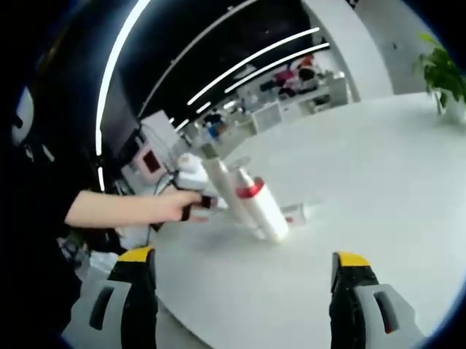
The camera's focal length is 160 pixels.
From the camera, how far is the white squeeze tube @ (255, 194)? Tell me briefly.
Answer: The distance between the lens and the white squeeze tube @ (255, 194) is 22.0 cm.
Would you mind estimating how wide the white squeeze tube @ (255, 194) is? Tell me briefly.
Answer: Side to side, the width of the white squeeze tube @ (255, 194) is about 4.6 cm.
